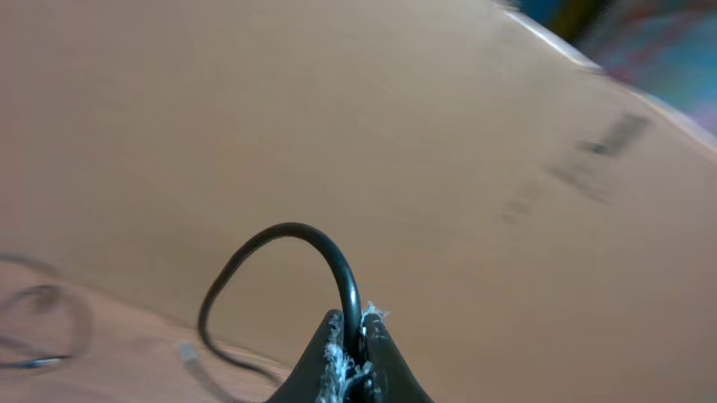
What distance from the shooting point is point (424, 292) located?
658 mm

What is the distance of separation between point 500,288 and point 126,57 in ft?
2.249

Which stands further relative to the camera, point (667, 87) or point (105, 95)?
point (667, 87)

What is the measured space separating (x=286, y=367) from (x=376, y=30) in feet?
2.180

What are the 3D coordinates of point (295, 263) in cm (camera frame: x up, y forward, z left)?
(-10.9, 64.3, 11.4)

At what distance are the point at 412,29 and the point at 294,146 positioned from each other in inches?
8.98

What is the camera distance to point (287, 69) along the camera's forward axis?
0.490m

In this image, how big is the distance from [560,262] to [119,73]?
73.9cm

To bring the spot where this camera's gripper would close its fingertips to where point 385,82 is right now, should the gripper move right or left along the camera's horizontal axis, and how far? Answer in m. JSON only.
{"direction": "right", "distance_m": 0.036}

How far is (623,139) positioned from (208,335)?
0.794 metres

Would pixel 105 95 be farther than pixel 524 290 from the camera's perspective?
No

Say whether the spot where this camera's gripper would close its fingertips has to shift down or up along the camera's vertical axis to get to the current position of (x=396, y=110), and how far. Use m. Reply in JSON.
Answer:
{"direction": "up", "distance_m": 0.162}

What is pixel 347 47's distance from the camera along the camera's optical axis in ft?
1.551

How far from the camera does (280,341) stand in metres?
0.739

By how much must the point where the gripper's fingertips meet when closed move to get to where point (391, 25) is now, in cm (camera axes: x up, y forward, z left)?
(25.7, 36.2, -4.1)

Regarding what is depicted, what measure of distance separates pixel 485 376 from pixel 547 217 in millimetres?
387

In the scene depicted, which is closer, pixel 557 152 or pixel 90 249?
pixel 557 152

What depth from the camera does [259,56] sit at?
0.485 m

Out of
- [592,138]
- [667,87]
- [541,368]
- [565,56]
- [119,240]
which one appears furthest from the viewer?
[667,87]

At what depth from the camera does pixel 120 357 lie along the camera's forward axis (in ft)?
2.022

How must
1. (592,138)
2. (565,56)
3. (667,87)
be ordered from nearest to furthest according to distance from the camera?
(565,56)
(592,138)
(667,87)

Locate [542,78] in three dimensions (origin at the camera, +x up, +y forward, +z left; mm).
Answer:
(162, 475, -241)

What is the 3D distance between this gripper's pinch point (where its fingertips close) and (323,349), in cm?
2.6

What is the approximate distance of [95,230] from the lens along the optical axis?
24.96 inches

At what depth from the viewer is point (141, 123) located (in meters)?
0.538

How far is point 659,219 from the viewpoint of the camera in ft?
1.832

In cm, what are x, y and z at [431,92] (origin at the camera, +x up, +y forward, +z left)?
(14.9, 49.3, -9.8)
